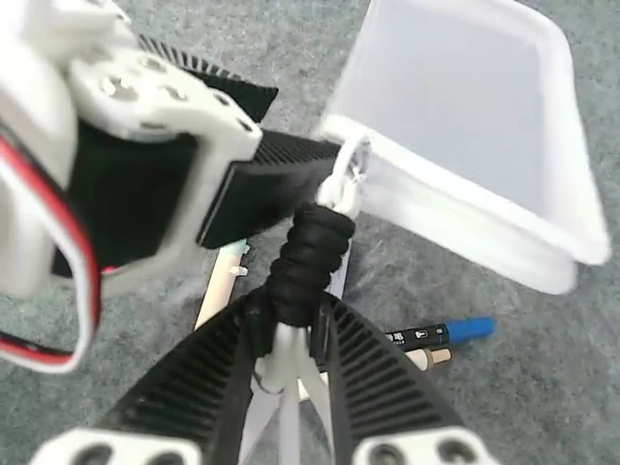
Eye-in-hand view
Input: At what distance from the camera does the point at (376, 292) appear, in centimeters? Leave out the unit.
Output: 23.3
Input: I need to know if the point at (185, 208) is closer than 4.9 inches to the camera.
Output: yep
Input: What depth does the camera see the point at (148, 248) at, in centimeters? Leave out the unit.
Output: 9.0
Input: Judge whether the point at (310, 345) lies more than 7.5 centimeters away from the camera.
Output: yep
